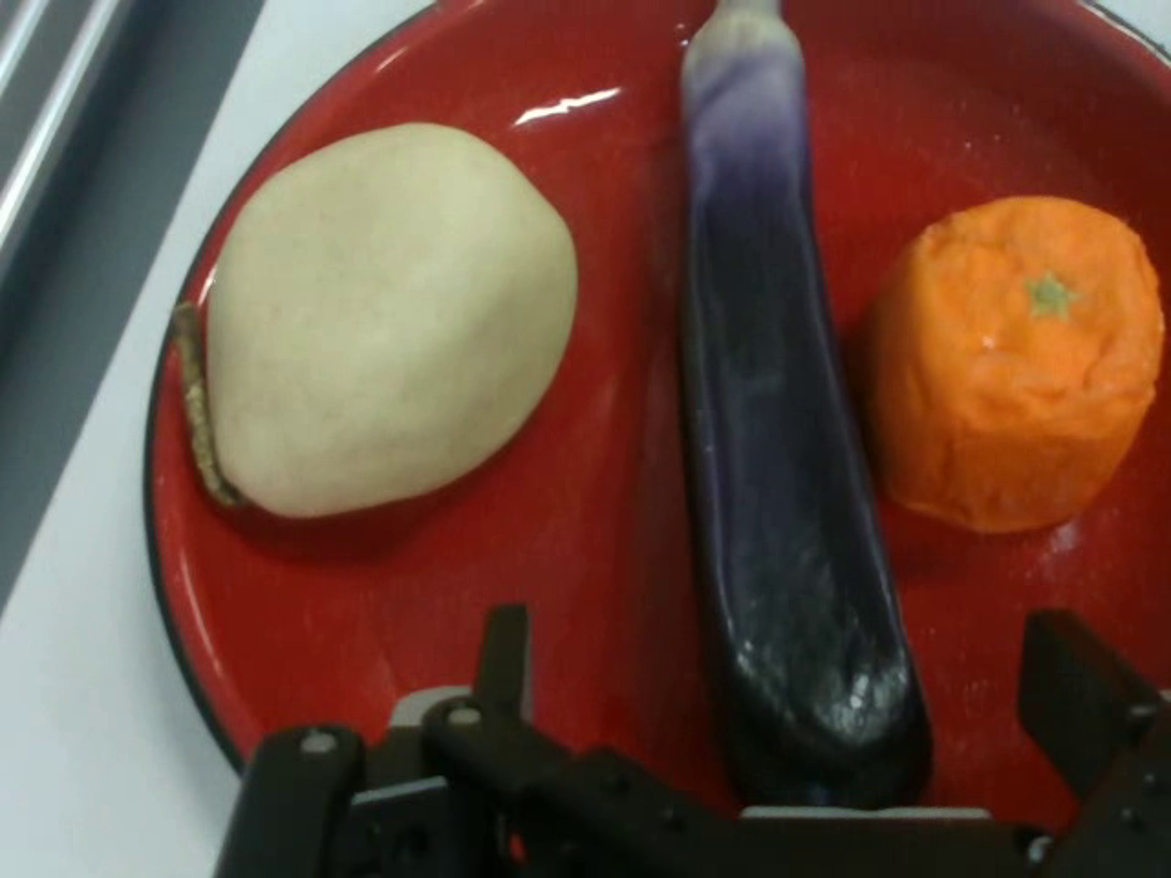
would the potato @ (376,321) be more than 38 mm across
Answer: Yes
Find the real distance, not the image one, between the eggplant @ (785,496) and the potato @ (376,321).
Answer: 8.5 cm
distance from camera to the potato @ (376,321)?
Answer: 21.2 cm
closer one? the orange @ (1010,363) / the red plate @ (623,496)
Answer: The orange
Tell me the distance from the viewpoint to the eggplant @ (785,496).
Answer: 21.2 cm
